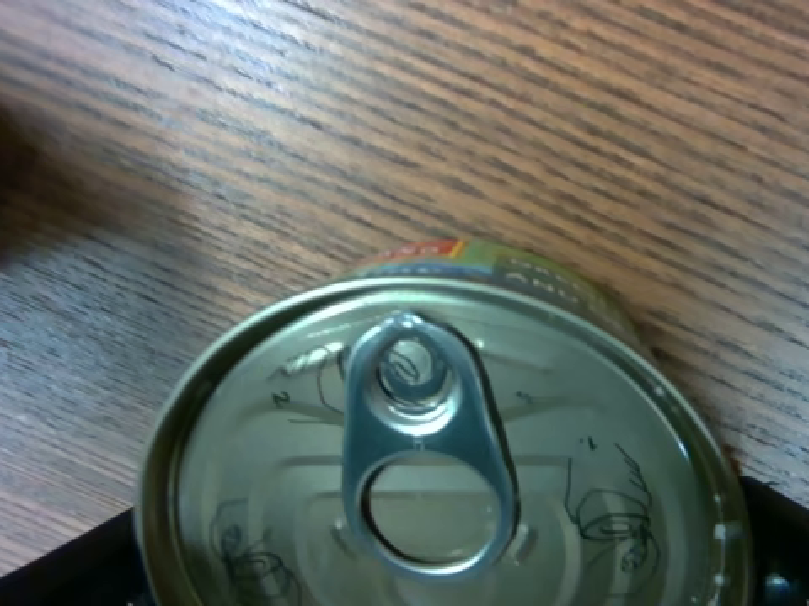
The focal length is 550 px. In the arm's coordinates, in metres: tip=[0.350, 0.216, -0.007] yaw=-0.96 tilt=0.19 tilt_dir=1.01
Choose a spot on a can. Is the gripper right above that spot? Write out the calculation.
Can: pixel (432, 445)
Spot straight below the gripper: (472, 501)
Error right in the image ≈ -0.004 m
Error up in the image ≈ 0.020 m
Image right, in the arm's axes = (cos(yaw), sin(yaw)) = (cos(-0.96), sin(-0.96)) = (0.574, -0.819)
Image up, in the arm's axes = (-sin(yaw), cos(yaw)) = (0.819, 0.574)
Move = error right · image right + error up · image up = -0.004 · (0.574, -0.819) + 0.020 · (0.819, 0.574) = (0.014, 0.015) m
New position = tip + move = (0.350, 0.216) + (0.014, 0.015) = (0.364, 0.231) m
Distance to move = √(0.014² + 0.015²) = 0.021 m
Lined up (within 0.02 m)? 0.021 ≥ 0.02, so no
